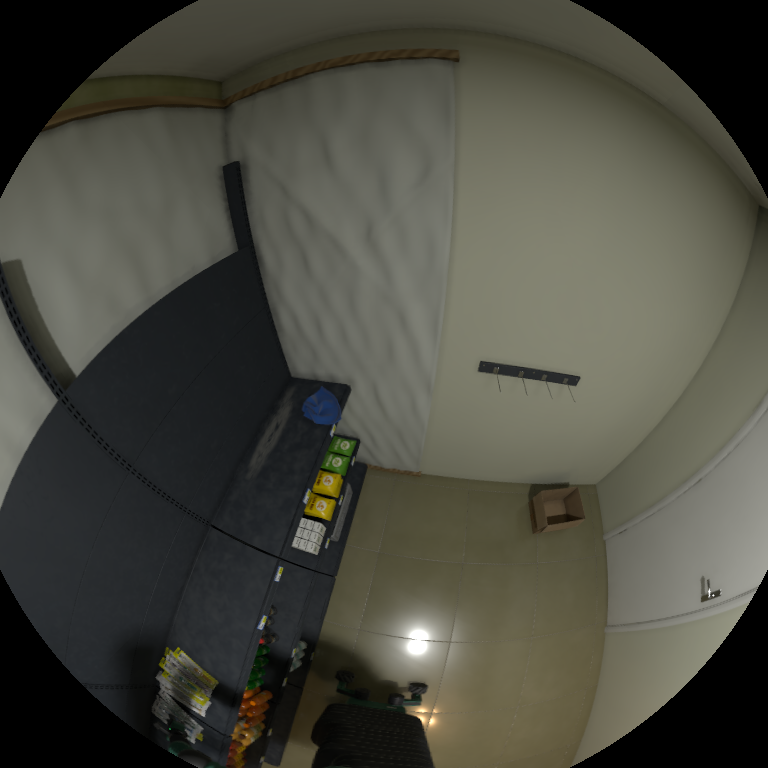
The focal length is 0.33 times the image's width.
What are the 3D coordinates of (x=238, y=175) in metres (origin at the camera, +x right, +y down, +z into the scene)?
(-0.567, -0.812, 0.651)

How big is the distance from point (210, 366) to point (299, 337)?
52.4 cm

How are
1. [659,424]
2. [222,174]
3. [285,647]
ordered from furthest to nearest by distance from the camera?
1. [659,424]
2. [285,647]
3. [222,174]

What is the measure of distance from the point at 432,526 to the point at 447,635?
847 millimetres

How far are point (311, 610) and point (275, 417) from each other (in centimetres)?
127.6

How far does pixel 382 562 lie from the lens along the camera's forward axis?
4.875ft

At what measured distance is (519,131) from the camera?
0.450 m

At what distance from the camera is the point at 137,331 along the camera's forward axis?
18.45 inches

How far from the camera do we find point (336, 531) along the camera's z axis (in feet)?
4.840

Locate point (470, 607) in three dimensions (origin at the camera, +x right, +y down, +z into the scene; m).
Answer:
(0.580, 1.500, 1.193)

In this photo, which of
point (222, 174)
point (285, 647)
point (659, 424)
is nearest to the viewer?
point (222, 174)

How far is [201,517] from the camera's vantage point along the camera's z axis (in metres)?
0.807

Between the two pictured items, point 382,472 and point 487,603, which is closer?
point 487,603

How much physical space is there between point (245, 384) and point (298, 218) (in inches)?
28.77

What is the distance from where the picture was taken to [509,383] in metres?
1.184

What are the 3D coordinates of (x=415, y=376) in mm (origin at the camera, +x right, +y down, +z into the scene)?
(156, -37, 1270)

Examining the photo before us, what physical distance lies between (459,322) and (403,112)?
2.787ft

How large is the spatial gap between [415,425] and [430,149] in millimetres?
1394

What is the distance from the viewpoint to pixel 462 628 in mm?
1085

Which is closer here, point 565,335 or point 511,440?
point 565,335

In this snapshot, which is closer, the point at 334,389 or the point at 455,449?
the point at 334,389

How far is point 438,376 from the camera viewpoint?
1.255 m

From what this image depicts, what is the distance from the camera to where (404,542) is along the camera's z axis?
5.219 feet
